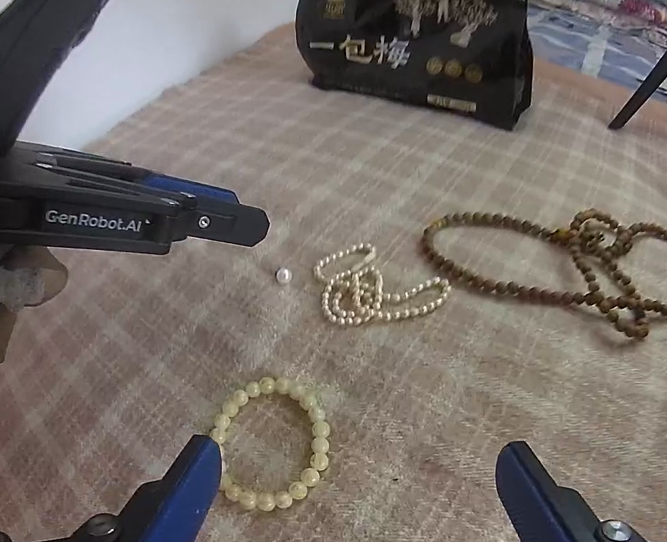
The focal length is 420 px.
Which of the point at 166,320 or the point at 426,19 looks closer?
the point at 166,320

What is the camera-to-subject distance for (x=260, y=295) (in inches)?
9.25

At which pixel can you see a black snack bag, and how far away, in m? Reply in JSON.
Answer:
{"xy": [420, 35], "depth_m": 0.342}

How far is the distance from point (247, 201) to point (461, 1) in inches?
9.83

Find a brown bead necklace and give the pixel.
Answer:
(578, 268)

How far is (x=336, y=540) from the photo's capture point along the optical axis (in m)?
0.141

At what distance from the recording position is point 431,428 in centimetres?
16.8

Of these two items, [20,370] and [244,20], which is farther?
[244,20]

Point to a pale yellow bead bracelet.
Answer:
(276, 444)

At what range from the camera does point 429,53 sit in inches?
13.51

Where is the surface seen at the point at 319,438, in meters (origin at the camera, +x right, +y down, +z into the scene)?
(-0.007, 0.071, 0.170)

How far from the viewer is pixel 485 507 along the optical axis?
0.461 ft

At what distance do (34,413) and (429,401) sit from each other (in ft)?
0.752

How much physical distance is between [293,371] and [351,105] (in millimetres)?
290

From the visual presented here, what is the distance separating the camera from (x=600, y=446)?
14.8 cm

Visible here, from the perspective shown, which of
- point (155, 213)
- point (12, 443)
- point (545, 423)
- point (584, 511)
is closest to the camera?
point (584, 511)

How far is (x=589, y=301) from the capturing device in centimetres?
19.2

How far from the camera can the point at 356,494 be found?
153 millimetres

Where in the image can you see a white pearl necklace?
(369, 289)

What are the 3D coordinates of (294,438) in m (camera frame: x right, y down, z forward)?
(-0.018, 0.074, 0.177)

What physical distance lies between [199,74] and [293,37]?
155mm
